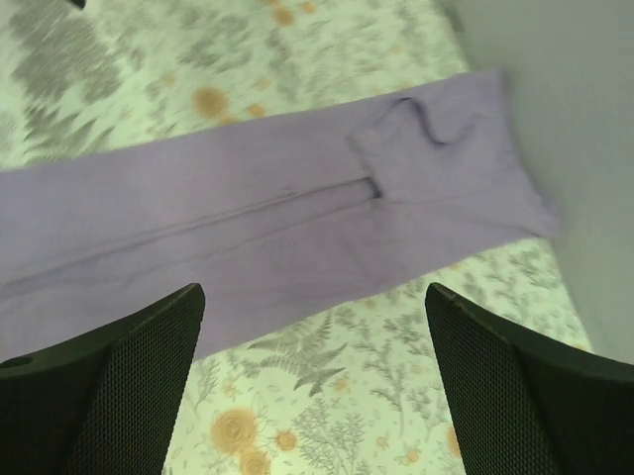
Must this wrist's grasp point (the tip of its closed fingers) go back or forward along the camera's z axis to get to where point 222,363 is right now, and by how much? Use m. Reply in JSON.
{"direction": "forward", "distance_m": 0.256}

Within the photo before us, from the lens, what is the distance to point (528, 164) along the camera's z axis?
53.7cm

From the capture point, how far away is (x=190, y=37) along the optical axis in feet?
1.527

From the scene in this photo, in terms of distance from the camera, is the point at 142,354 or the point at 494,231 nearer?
the point at 142,354

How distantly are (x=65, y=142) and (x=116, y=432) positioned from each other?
0.419 m

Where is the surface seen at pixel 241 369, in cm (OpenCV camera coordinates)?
(-8.0, 13.5, 40.9)

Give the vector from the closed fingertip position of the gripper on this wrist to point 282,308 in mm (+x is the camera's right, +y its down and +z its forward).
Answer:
(-37, 54, 282)

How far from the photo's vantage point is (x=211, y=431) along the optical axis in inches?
15.37

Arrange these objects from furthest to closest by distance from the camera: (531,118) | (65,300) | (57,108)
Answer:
(531,118) → (57,108) → (65,300)

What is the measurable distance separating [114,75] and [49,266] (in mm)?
221

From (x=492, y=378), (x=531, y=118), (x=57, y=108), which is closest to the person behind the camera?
(x=492, y=378)

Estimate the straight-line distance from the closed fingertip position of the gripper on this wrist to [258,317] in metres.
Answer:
0.288

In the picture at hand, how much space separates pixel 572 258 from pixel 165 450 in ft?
1.862

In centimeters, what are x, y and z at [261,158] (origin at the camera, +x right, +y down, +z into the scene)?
(-6.6, -9.8, 45.7)

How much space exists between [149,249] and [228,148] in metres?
0.144

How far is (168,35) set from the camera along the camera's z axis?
0.459 metres

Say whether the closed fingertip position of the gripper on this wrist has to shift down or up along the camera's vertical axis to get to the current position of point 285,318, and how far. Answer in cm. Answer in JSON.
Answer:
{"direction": "down", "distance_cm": 6.5}

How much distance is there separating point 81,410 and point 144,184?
0.387 meters

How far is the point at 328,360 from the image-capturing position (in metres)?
0.433

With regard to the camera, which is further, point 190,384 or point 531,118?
point 531,118

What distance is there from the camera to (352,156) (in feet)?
1.582

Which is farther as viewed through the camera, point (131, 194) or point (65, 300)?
point (131, 194)

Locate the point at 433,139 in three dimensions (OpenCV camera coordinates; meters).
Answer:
(0.153, -0.135, 0.510)

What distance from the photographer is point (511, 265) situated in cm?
51.6

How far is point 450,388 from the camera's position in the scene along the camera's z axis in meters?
0.122

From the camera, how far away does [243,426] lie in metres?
0.399

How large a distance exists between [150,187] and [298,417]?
295 millimetres
